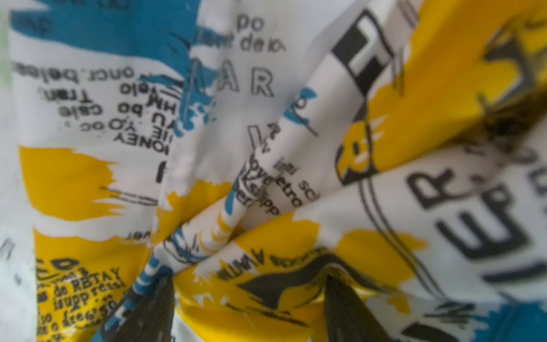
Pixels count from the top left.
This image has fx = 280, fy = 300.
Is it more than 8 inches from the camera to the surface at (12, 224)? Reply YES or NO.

NO

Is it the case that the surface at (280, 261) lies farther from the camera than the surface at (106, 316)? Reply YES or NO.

NO

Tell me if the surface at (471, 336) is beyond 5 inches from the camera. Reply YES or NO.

NO

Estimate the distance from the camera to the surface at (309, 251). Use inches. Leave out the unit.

2.9

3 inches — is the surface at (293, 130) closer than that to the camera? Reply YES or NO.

YES

